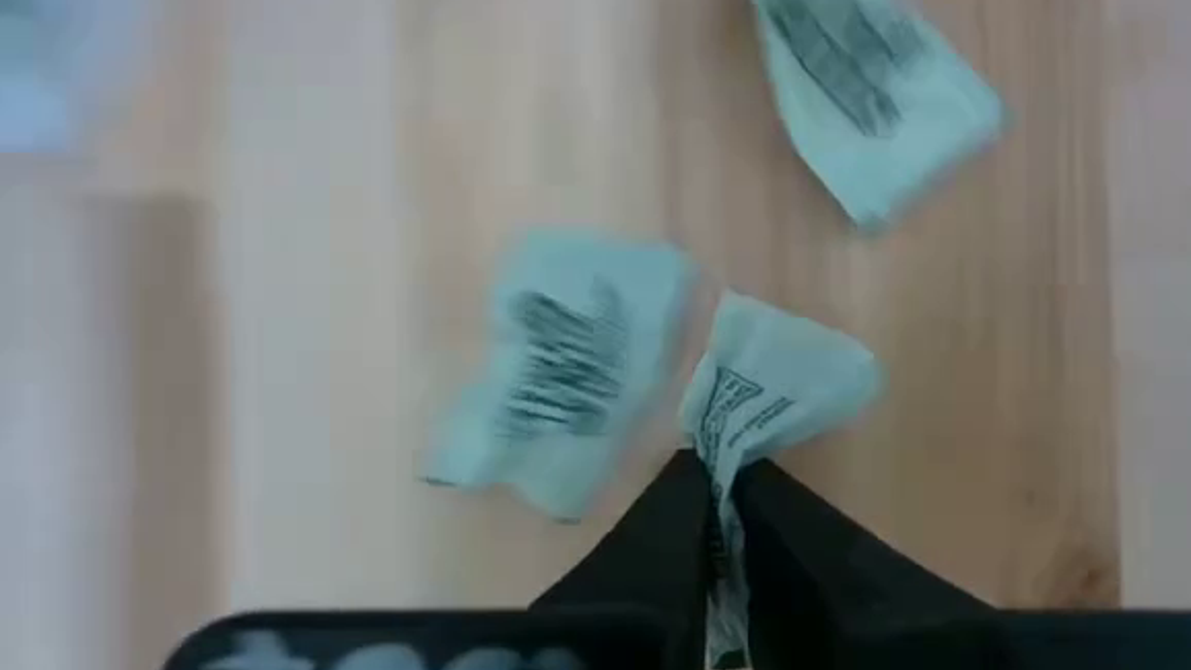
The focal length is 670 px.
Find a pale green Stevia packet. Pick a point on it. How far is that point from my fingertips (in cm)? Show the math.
Where the fingertips would meet: at (725, 482), depth ~ 11.0 cm
Pale green Stevia packet: at (588, 297), depth ~ 12.9 cm
Forward = object depth - fingertip depth = 12.9 - 11.0 = 1.9 cm
Right of the fingertips ~ -2.5 cm
Down from the fingertips ~ -3.2 cm
Distance = sqrt(forward**2 + right**2 + down**2) = sqrt(1.9**2 + (-2.5)**2 + (-3.2)**2) = 4.5 cm
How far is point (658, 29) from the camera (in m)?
0.131
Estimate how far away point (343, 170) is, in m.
0.141
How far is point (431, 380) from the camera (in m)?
0.138
